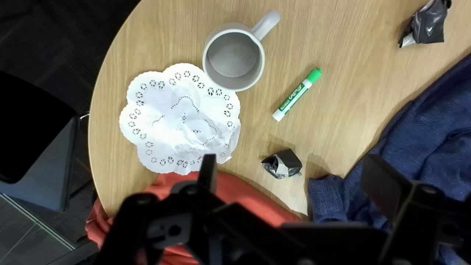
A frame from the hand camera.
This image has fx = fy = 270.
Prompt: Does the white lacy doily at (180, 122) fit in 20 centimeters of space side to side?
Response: nope

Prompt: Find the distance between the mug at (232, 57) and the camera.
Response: 46.5 centimeters

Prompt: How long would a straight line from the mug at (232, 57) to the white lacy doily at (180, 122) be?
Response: 15.4 centimeters

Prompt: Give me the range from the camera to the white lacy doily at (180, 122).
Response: 50.7 centimeters

